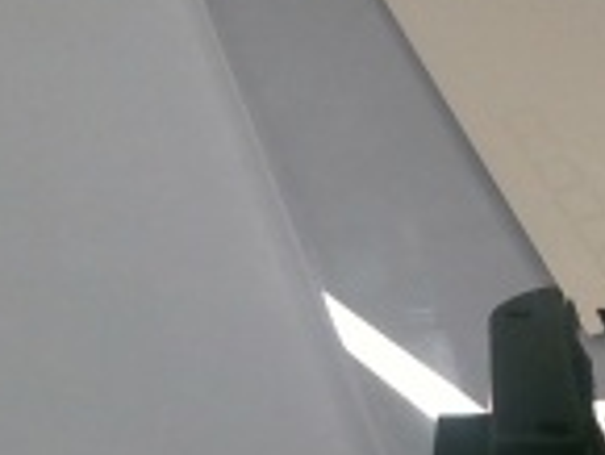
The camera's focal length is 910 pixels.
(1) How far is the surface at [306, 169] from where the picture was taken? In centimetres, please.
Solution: 22.6
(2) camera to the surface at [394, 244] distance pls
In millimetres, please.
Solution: 204
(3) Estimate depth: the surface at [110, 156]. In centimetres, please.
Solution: 23.9
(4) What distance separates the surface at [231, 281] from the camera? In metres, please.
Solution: 0.204
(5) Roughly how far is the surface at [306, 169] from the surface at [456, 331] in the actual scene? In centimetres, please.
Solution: 6.2
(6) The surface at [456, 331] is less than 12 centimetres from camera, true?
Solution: No
